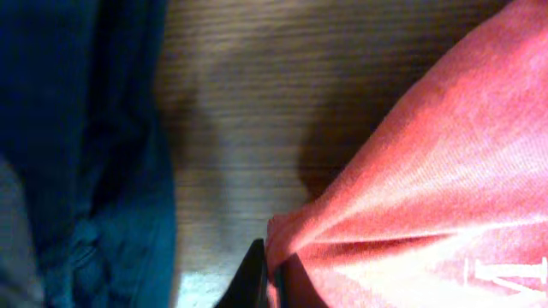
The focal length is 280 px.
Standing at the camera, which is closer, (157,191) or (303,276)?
(303,276)

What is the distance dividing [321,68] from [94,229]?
10.5 cm

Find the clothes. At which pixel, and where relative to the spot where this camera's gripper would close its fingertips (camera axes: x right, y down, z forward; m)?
(428, 171), offset (0.053, -0.028, -0.002)

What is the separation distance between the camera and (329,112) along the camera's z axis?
102 mm

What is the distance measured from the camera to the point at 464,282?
114 mm

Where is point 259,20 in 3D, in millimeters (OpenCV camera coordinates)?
(-5, -45, 92)

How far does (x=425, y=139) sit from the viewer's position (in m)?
0.090

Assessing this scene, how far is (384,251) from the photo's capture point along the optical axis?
10.7cm

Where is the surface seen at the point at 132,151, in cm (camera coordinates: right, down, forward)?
(-5.2, -0.1, 10.1)

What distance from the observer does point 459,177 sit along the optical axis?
0.095 m

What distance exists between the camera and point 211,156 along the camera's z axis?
11.2 centimetres

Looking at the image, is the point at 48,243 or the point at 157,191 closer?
the point at 48,243

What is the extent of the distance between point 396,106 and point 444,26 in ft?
0.098

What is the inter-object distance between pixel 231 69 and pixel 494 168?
96 mm

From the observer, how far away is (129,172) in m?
0.103

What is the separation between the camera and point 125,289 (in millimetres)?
121

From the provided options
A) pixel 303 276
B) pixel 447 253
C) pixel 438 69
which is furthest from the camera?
pixel 447 253

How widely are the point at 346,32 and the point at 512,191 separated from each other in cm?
8.1
